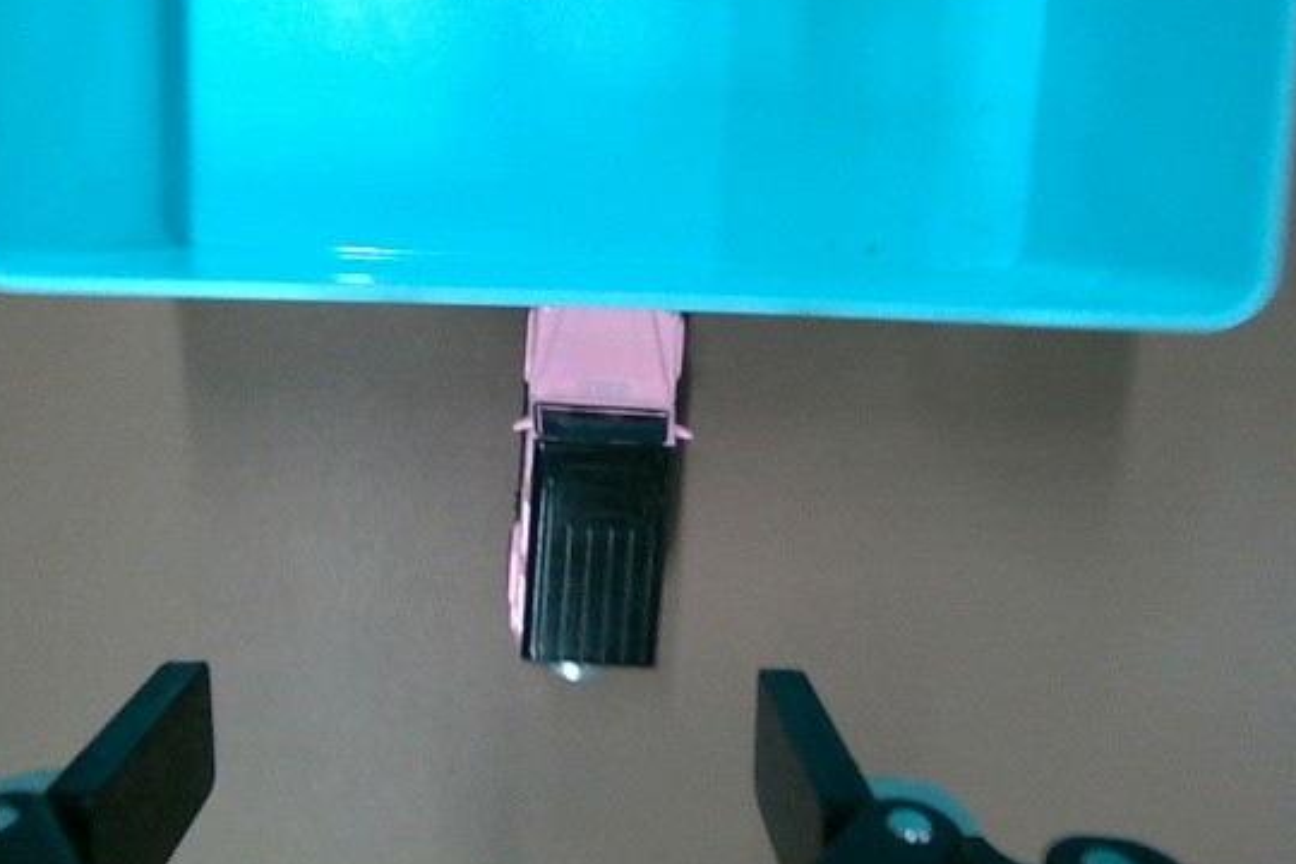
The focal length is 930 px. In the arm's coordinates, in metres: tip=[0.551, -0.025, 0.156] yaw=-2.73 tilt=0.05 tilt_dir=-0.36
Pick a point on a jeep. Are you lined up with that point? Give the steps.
Jeep: pixel (596, 526)
Where the gripper would land: (530, 495)
Error right in the picture ~ 0.022 m
Error up in the picture ~ -0.012 m
Picture right, in the arm's axes = (cos(yaw), sin(yaw)) = (cos(-2.73), sin(-2.73)) = (-0.916, -0.400)
Picture up, in the arm's axes = (-sin(yaw), cos(yaw)) = (0.400, -0.916)
Move = error right * picture right + error up * picture up = 0.022 * (-0.916, -0.400) + (-0.012) * (0.400, -0.916) = (-0.025, 0.002) m
Target = tip + move = (0.551, -0.025) + (-0.025, 0.002) = (0.526, -0.023) m
Length of the move = sqrt((-0.025)**2 + 0.002**2) = 0.025 m
Lined up (within 0.02 m)? 0.025 >= 0.02, so no
